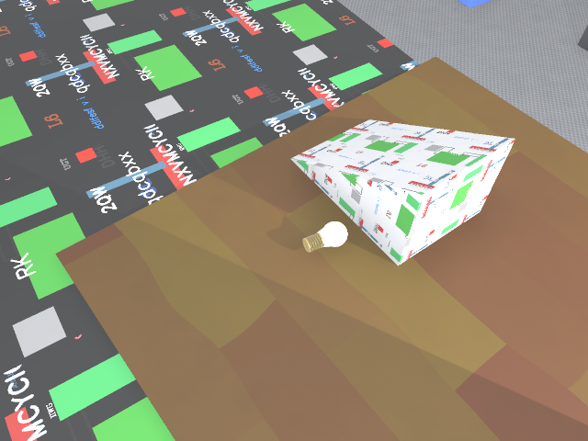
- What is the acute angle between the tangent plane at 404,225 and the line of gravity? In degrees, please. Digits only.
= 0
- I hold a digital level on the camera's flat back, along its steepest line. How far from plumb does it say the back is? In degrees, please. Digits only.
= 51
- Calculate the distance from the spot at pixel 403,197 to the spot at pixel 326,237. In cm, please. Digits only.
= 6.9
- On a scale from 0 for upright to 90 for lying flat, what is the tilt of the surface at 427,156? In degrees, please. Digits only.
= 59
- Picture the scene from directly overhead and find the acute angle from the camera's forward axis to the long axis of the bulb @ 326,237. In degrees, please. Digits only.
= 60
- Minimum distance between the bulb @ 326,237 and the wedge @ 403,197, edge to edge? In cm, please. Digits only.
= 1.6
